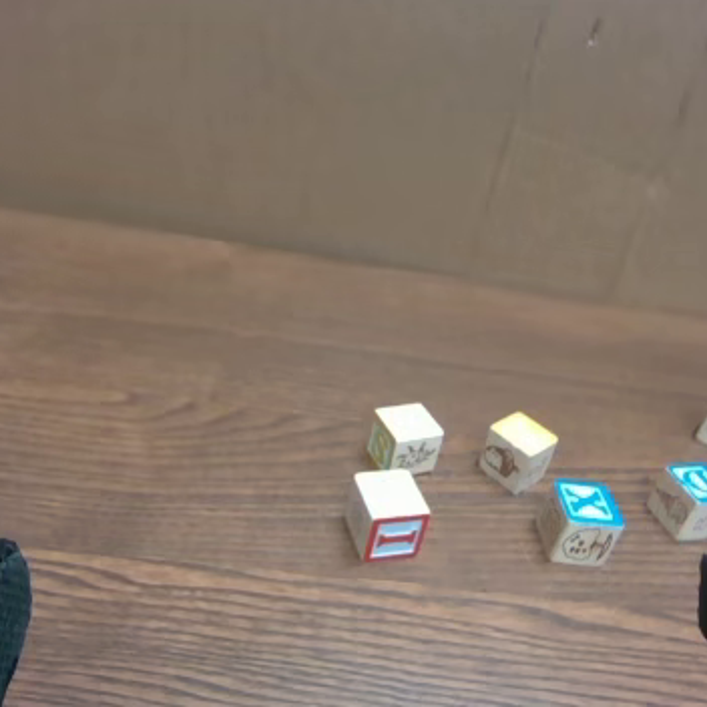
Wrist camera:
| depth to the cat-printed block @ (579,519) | 32.2 cm |
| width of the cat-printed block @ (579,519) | 4.3 cm |
